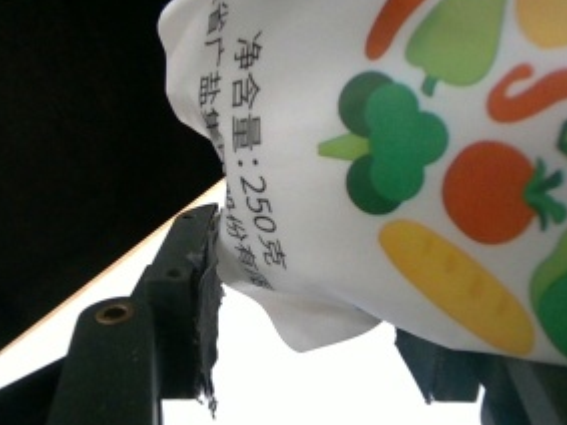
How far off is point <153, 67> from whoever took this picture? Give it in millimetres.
about 1170 millimetres
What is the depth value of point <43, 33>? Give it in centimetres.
about 95 centimetres
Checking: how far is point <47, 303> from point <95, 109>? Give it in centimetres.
about 49 centimetres
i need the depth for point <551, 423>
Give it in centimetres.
about 5 centimetres
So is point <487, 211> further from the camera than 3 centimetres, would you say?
yes
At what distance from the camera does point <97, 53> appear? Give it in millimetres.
about 1044 millimetres
